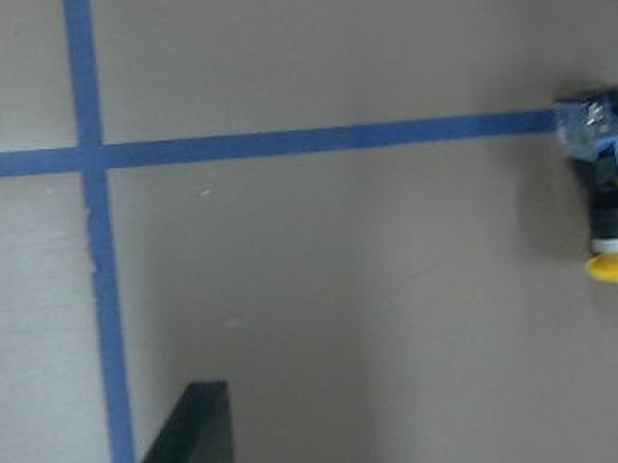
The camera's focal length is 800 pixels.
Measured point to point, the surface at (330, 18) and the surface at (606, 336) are 18.6 centimetres apart.
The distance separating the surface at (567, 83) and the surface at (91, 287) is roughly 21.5 centimetres.
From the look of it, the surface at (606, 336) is 35.2 centimetres from the camera.
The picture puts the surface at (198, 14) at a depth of 32.3 centimetres.
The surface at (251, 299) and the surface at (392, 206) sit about 7.1 centimetres from each other.
